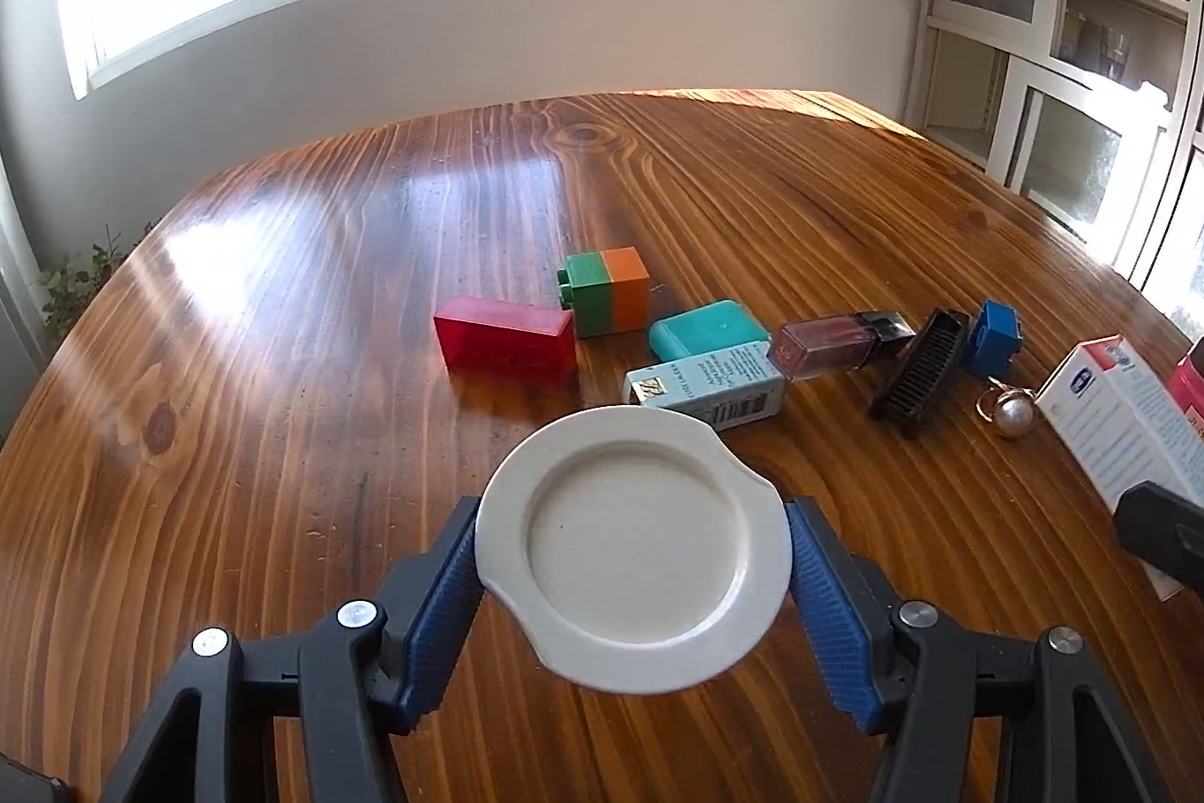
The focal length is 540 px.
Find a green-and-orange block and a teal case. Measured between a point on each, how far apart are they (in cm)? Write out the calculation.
Green-and-orange block: at (605, 293), depth ≈ 25.8 cm
Teal case: at (707, 326), depth ≈ 25.1 cm
Difference across the image ≈ 5.1 cm
Depth difference = 25.8 - 25.1 = 0.7 cm
Straight-line distance = sqrt(difference across the image^2 + depth difference^2) = sqrt(5.1^2 + 0.7^2) = 5.1 cm
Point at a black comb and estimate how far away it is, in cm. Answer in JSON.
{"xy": [920, 371], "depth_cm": 23.3}
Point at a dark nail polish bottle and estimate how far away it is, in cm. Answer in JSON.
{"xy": [834, 341], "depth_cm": 21.8}
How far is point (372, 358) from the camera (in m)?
0.262
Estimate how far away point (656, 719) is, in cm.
13.8
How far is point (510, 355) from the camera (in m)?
0.239
